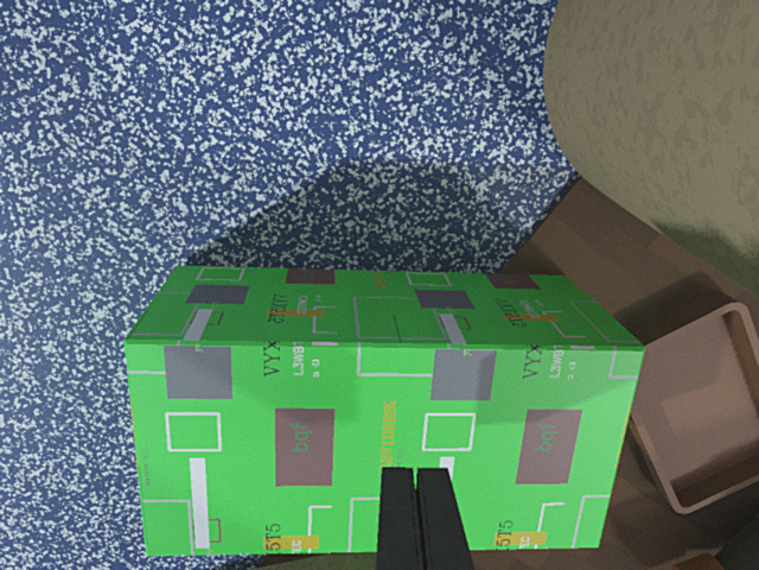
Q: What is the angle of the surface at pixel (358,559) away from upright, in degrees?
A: 0°.
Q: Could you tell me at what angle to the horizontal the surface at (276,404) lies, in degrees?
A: 0°.
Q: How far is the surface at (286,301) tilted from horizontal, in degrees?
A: 90°.
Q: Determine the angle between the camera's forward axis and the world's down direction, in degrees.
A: 21°.
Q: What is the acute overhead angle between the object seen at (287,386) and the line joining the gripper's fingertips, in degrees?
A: 2°.
